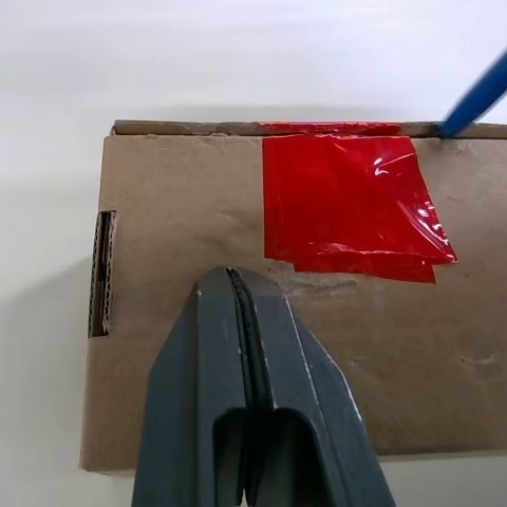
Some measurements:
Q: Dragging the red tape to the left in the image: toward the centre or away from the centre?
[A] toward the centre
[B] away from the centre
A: [A]
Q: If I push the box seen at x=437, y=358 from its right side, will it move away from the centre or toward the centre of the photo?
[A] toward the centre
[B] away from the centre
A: [A]
